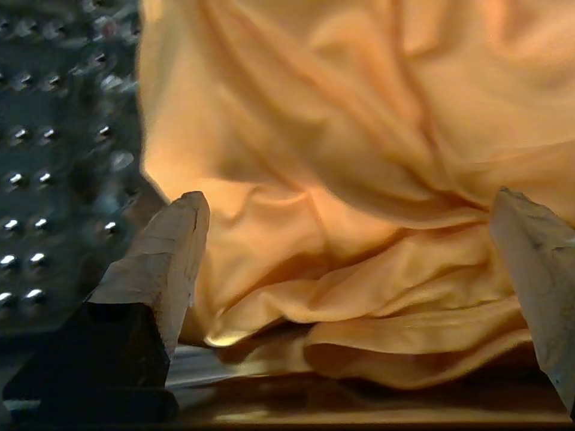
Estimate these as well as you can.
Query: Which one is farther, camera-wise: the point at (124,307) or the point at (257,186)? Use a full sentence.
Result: Measured from the camera, the farther of the point at (124,307) and the point at (257,186) is the point at (257,186).
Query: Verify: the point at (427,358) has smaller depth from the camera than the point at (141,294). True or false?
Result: false
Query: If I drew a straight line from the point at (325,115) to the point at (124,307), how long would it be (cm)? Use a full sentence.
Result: The Euclidean distance from the point at (325,115) to the point at (124,307) measures 9.6 cm.
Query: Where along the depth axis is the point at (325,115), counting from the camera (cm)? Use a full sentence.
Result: From where the picture was taken, the point at (325,115) is about 14.1 cm away.
